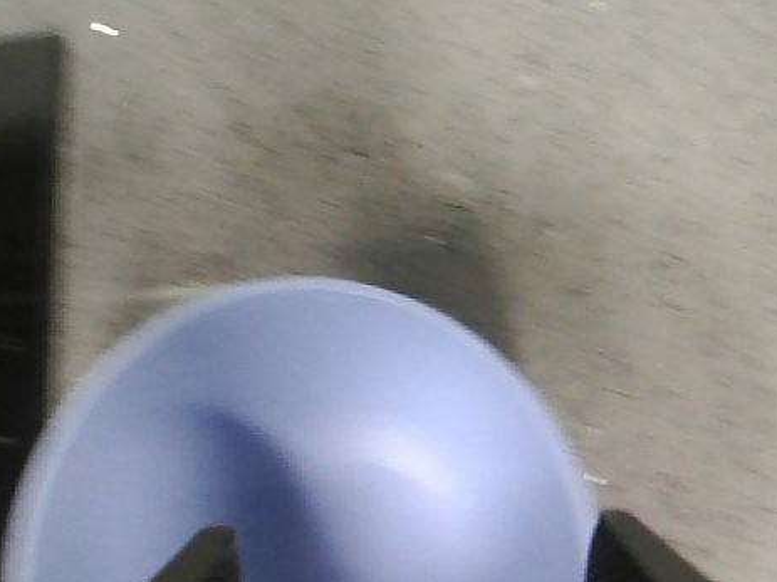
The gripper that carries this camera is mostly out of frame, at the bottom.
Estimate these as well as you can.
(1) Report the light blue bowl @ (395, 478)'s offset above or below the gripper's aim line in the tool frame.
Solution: Down 5.7 cm
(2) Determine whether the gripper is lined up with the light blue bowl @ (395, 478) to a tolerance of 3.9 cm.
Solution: No
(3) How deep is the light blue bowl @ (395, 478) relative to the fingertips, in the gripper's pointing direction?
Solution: About 13.2 cm
